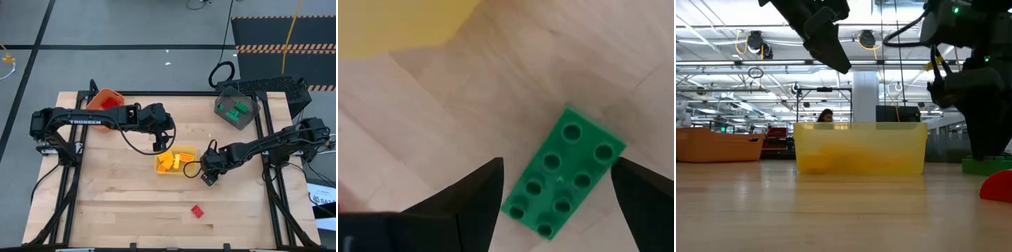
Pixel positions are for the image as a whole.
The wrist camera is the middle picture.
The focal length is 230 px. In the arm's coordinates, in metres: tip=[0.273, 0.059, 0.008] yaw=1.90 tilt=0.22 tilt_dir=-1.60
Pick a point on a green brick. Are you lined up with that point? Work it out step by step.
Green brick: pixel (563, 180)
Going straight down, the gripper lands at: (556, 165)
Error right in the image ≈ 0.004 m
Error up in the image ≈ -0.004 m
Image right, in the arm's axes = (cos(yaw), sin(yaw)) = (cos(1.90), sin(1.90)) = (-0.323, 0.946)
Image up, in the arm's axes = (-sin(yaw), cos(yaw)) = (-0.946, -0.323)
Move = error right · image right + error up · image up = 0.004 · (-0.323, 0.946) + (-0.004) · (-0.946, -0.323) = (0.002, 0.005) m
Target = tip + move = (0.273, 0.059) + (0.002, 0.005) = (0.275, 0.064) m
Length of the move = √(0.002² + 0.005²) = 0.005 m
Lined up (within 0.02 m)? 0.005 < 0.02, so yes
